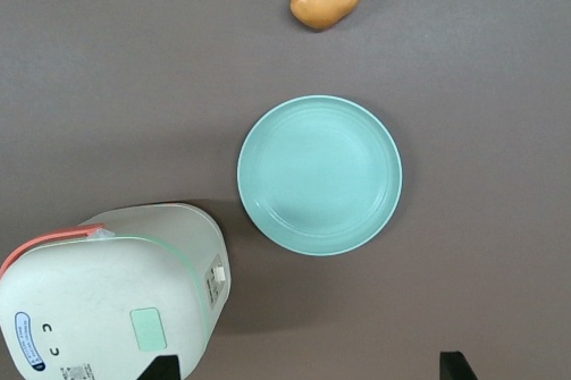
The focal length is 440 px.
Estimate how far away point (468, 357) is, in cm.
62.8
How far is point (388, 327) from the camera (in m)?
0.614
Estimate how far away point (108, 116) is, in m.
0.533
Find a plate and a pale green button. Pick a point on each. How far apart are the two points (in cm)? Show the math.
Plate: at (320, 171), depth: about 55.1 cm
Pale green button: at (147, 319), depth: about 40.2 cm
Offset across the image: about 21.1 cm
Depth offset = 55.1 - 40.2 = 14.9 cm
Distance = sqrt(offset across the image^2 + depth offset^2) = sqrt(21.1^2 + 14.9^2) = 25.8 cm
